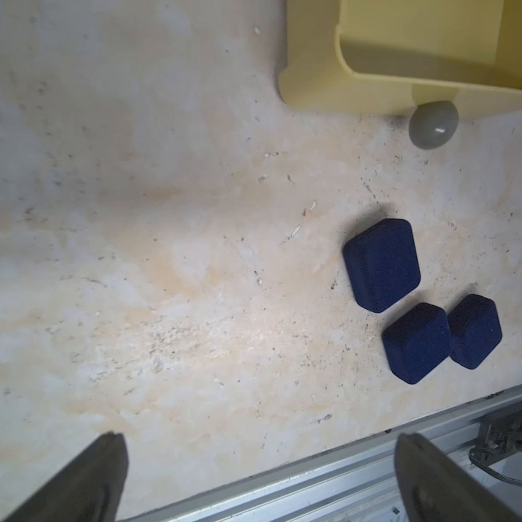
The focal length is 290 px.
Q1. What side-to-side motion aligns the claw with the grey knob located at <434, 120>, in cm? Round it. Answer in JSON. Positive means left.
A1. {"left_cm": -12}

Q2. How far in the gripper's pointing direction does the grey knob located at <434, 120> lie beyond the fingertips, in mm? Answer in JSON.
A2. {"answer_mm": 145}

